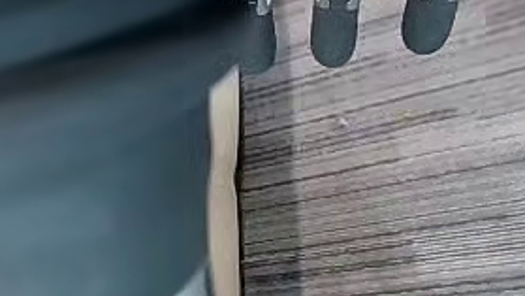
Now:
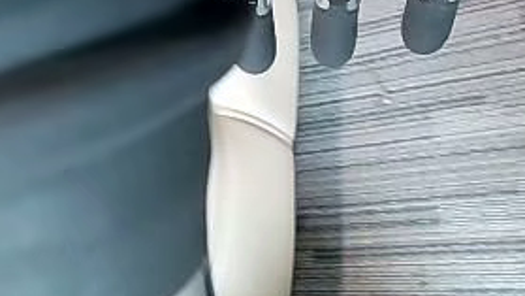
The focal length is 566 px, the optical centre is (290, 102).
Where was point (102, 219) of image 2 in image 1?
on the gripper
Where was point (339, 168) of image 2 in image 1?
[294, 204]
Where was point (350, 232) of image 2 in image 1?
[310, 280]
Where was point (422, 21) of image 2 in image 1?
on the gripper
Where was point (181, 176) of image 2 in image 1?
on the gripper
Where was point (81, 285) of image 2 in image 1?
on the gripper
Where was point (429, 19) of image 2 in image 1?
on the gripper
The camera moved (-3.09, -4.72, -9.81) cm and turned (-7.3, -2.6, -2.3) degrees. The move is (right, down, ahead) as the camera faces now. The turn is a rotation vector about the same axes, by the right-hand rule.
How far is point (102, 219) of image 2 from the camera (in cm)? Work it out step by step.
In image 1: it moves with the camera, so can't triangulate
Depth by eye ≈ 6.9 cm
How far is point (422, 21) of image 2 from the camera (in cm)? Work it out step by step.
In image 1: it moves with the camera, so can't triangulate
Depth by eye ≈ 16.0 cm
